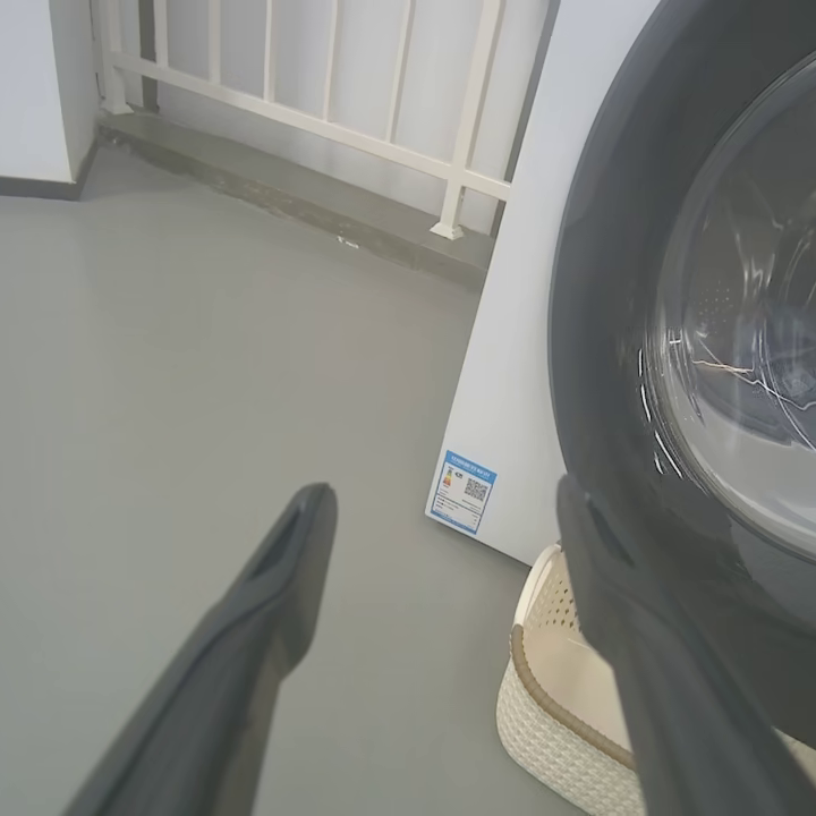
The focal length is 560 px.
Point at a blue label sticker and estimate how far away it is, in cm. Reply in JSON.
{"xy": [462, 490], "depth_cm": 66.5}
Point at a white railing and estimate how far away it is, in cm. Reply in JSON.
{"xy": [328, 101], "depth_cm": 121.5}
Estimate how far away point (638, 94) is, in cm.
38.3
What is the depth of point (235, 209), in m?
1.355
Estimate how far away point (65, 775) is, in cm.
39.7
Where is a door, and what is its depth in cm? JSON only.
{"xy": [620, 283], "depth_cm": 46.4}
